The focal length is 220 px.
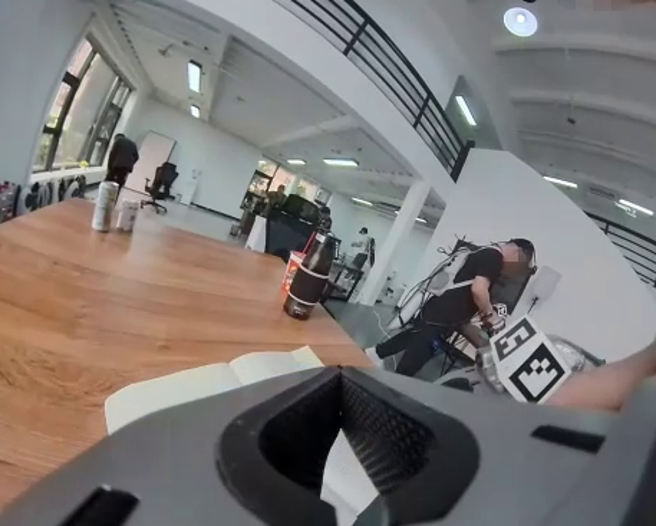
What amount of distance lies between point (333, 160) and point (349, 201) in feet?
3.881

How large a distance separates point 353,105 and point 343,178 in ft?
9.448

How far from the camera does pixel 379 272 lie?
3548 mm

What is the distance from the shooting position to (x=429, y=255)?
375.7 cm

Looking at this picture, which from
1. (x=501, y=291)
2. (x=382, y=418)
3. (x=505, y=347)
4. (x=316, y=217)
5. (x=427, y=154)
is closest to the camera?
(x=382, y=418)

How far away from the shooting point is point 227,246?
0.928 m

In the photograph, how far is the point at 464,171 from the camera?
11.772ft

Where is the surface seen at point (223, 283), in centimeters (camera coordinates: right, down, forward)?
(-30.2, 6.1, 59.2)

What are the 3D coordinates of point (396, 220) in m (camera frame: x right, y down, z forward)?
(1.161, -0.715, 3.509)

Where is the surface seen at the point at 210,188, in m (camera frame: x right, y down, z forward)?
(-3.086, -1.921, 5.129)

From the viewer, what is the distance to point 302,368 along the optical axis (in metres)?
0.354

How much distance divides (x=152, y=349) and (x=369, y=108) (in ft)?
9.567

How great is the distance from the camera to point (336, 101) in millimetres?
2138

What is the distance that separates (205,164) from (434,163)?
5.281 metres

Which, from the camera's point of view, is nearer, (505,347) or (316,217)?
(505,347)

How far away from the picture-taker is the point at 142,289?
1.274ft

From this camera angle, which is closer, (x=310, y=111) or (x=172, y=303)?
(x=172, y=303)

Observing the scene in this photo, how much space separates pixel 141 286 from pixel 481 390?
24.61 inches

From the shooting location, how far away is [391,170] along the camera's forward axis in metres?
4.029

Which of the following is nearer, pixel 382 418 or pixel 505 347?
pixel 382 418

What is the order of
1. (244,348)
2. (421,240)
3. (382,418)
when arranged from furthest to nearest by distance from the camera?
(421,240)
(244,348)
(382,418)

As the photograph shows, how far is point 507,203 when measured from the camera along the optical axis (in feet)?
9.417

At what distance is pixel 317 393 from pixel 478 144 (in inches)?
219.60
